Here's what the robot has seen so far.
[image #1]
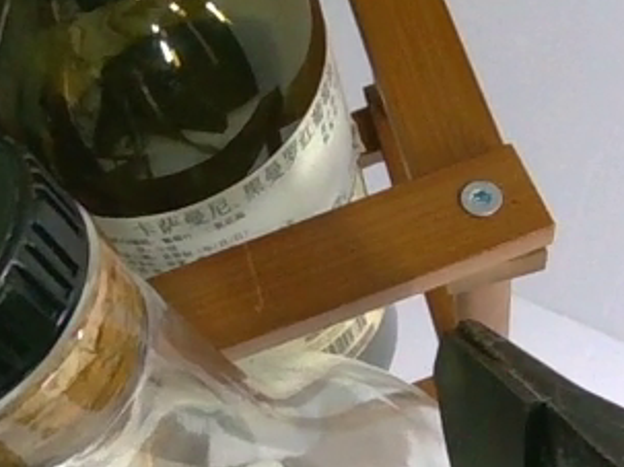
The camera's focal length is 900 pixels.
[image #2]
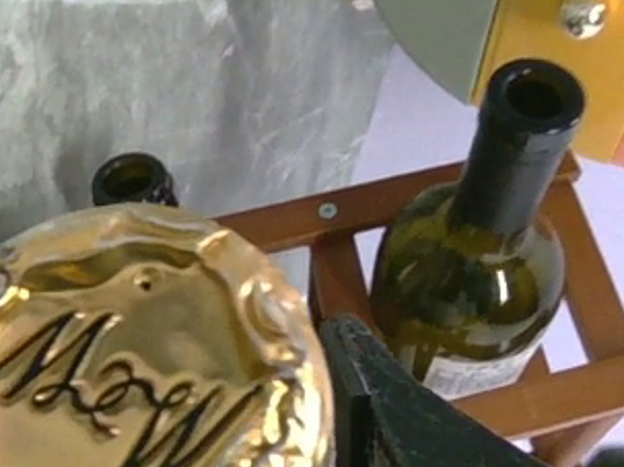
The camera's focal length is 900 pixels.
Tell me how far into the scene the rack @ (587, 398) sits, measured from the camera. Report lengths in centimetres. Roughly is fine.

37 cm.

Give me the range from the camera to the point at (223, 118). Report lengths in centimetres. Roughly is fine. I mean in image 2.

45 cm.

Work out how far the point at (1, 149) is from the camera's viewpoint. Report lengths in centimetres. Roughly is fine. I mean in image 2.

30 cm.

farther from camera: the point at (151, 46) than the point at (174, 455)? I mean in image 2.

Yes.

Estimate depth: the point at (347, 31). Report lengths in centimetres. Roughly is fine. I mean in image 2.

56 cm.

